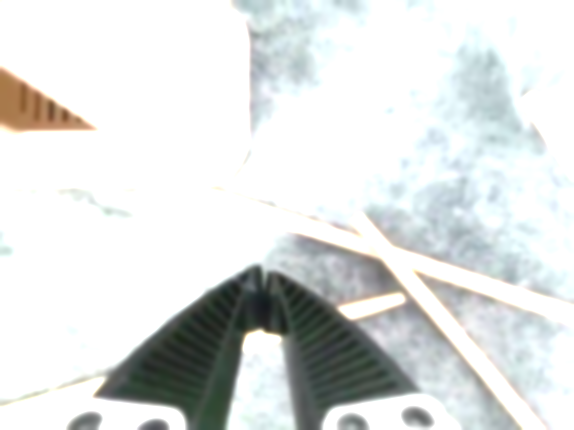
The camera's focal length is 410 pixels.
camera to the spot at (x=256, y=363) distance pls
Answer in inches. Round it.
6 inches
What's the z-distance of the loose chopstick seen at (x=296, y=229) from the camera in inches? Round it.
6 inches
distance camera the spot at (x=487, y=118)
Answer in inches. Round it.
6 inches
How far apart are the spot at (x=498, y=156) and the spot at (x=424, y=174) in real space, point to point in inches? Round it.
1 inch
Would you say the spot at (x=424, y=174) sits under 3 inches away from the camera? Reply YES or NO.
NO
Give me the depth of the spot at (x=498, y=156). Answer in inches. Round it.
6 inches
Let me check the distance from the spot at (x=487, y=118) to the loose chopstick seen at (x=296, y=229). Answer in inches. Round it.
3 inches
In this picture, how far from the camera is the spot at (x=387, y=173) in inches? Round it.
6 inches
